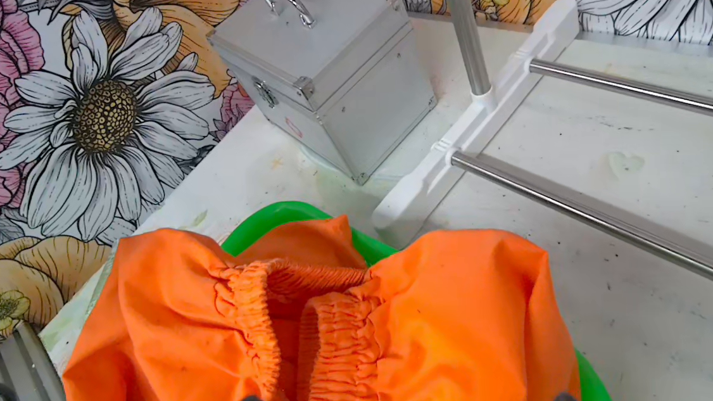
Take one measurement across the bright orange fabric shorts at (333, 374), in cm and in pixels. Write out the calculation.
Actual size ≈ 32.9 cm
Opposite edges: (64, 373), (577, 375)
Size in pixels = sqrt((577 - 64)^2 + (375 - 373)^2) = 513 px
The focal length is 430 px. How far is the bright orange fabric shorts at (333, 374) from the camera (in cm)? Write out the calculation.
Depth = focal length * actual size / size in pixels = 430 * 32.9 / 513 = 27.6 cm
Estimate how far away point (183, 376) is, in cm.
25.9
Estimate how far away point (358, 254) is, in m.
0.370
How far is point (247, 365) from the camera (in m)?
0.260
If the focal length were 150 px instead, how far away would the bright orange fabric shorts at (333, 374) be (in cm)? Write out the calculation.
Depth = focal length * actual size / size in pixels = 150 * 32.9 / 513 = 9.6 cm
